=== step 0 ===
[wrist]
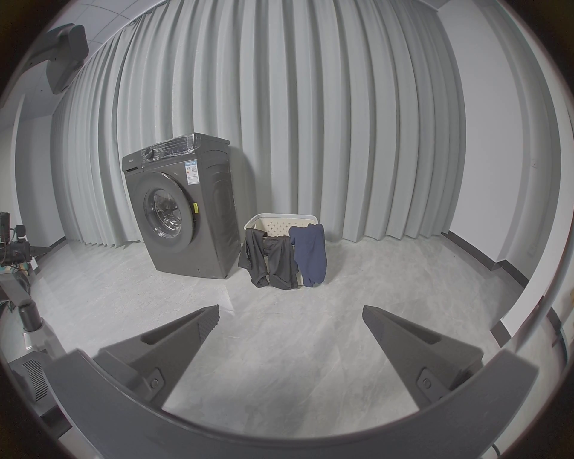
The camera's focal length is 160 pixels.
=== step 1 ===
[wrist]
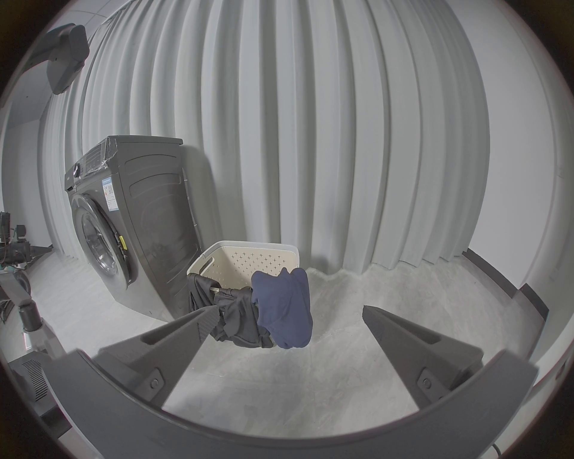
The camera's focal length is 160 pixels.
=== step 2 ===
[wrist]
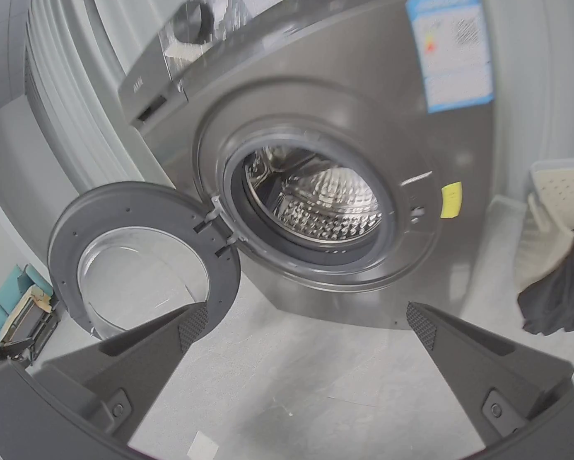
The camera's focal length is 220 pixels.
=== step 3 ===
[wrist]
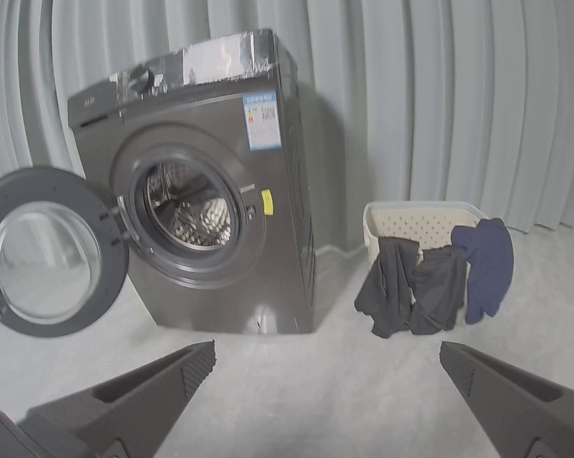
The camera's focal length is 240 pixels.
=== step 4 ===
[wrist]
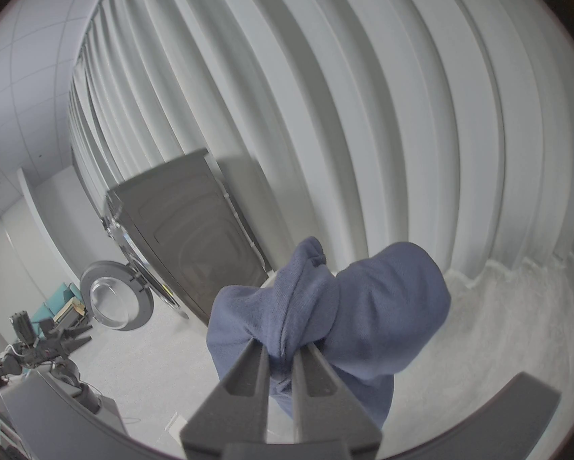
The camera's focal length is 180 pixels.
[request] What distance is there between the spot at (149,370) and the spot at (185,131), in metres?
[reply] 1.419
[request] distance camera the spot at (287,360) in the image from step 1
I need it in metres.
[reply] 0.499
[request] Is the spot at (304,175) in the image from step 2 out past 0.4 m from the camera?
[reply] yep
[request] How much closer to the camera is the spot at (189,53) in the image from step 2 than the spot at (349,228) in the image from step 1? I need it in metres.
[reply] 0.671
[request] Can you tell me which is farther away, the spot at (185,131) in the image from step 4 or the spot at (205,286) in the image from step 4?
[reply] spot at (185,131) in the image from step 4
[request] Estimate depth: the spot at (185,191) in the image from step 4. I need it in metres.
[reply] 0.544
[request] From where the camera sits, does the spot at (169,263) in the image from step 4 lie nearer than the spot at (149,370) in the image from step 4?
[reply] yep
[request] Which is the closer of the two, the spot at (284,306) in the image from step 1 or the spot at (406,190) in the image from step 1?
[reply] spot at (284,306) in the image from step 1
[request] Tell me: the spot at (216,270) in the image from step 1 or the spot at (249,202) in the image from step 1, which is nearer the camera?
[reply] spot at (216,270) in the image from step 1
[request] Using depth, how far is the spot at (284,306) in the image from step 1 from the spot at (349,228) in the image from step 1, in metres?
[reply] 0.655
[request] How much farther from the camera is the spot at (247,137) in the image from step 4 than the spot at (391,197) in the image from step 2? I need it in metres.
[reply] 0.352
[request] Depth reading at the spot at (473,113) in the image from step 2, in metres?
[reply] 0.152
